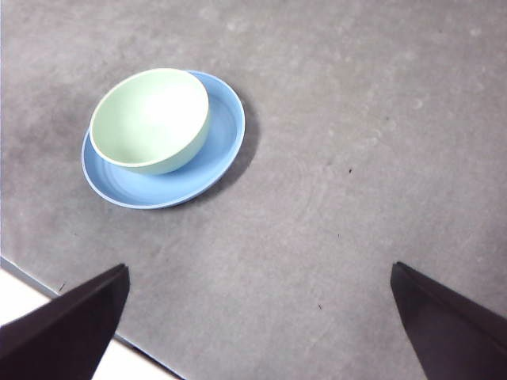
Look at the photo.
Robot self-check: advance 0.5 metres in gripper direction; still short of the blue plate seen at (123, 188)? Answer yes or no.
no
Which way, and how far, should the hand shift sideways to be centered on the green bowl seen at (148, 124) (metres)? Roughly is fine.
Around 0.14 metres to the left.
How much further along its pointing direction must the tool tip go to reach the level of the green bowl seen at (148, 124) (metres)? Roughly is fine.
Around 0.34 metres to go.
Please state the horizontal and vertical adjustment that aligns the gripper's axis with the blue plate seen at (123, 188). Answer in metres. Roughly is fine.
The gripper should go 0.16 metres to the left and 0.08 metres down.
